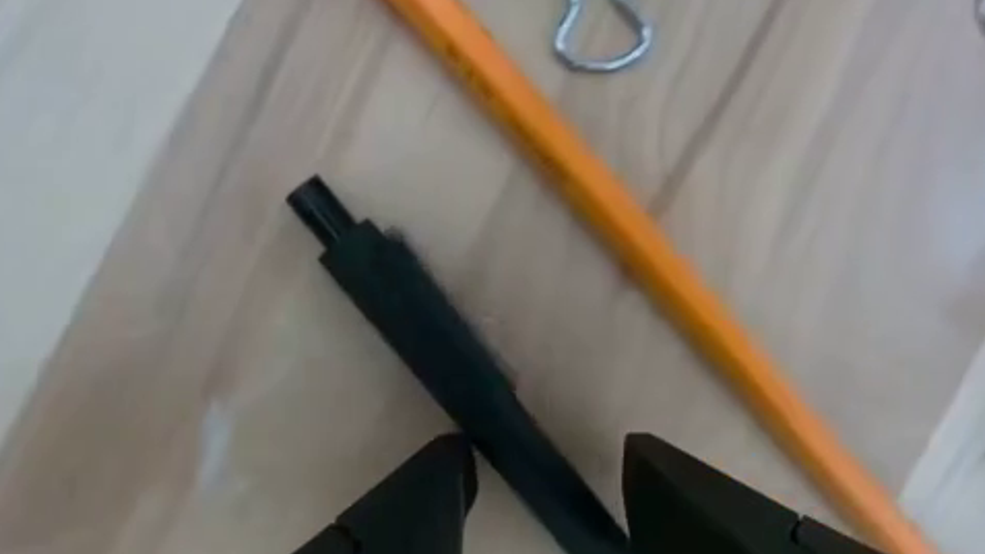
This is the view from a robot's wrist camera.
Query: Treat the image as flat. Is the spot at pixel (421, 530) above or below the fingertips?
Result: The spot at pixel (421, 530) appears below the fingertips in the image.
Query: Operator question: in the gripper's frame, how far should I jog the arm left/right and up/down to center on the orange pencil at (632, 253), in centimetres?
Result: It's 1.5 centimetres to the right and 3.3 centimetres up.
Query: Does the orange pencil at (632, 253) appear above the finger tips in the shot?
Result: Yes.
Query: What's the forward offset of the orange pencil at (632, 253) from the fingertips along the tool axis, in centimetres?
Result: 0.6 centimetres in the pointing direction.
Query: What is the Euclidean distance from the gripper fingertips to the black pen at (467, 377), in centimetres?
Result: The black pen at (467, 377) is 1.9 centimetres away.
